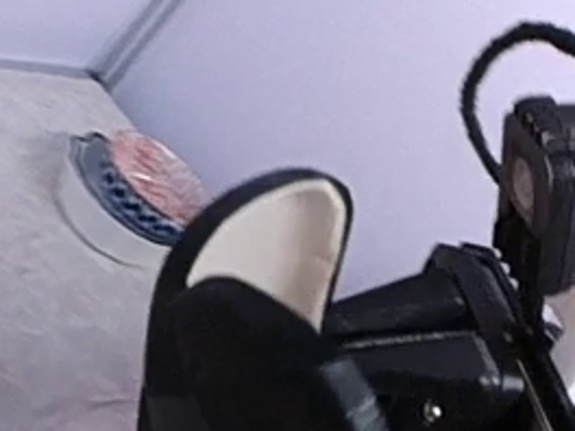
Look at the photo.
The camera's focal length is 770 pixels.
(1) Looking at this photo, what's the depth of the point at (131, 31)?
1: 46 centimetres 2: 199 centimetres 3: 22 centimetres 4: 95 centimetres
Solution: 4
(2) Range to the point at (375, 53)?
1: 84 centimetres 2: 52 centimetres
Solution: 1
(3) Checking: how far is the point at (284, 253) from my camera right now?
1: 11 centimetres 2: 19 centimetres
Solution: 2
